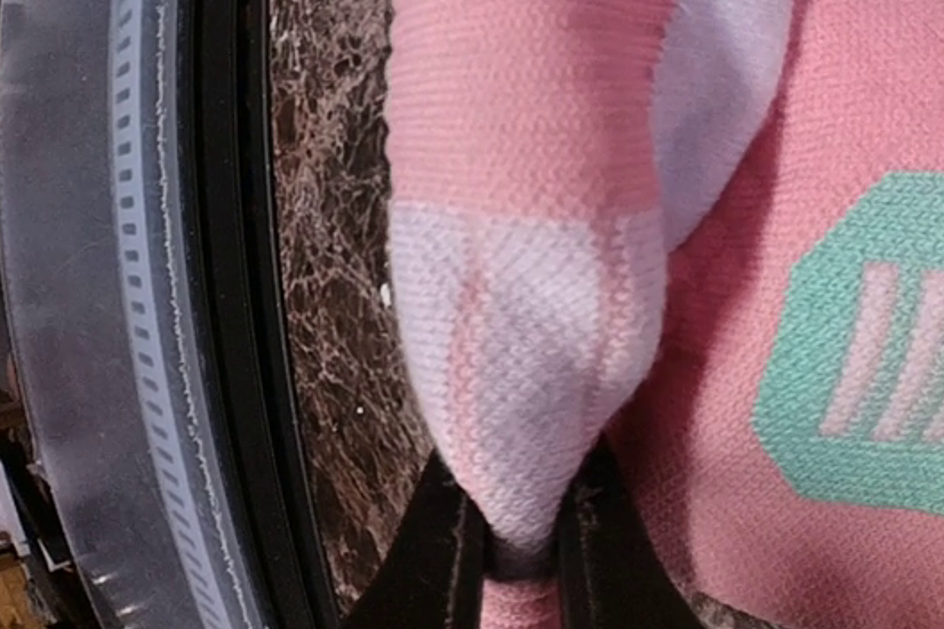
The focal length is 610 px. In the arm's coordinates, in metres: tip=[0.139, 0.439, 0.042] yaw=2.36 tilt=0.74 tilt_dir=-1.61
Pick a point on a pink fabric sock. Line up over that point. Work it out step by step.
Pink fabric sock: at (859, 442)
Spot straight below the gripper: (615, 380)
Gap right in the picture ≈ 0.043 m
Gap up in the picture ≈ 0.003 m
Picture right, in the arm's axes = (cos(yaw), sin(yaw)) = (cos(2.36), sin(2.36)) = (-0.710, 0.704)
Picture up, in the arm's axes = (-sin(yaw), cos(yaw)) = (-0.704, -0.710)
Move = gap right · picture right + gap up · picture up = 0.043 · (-0.710, 0.704) + 0.003 · (-0.704, -0.710) = (-0.033, 0.028) m
New position = tip + move = (0.139, 0.439) + (-0.033, 0.028) = (0.106, 0.467) m
Length of the move = √((-0.033)² + 0.028²) = 0.043 m
Lined up before the move (within 0.02 m)? 0.043 ≥ 0.02, so no
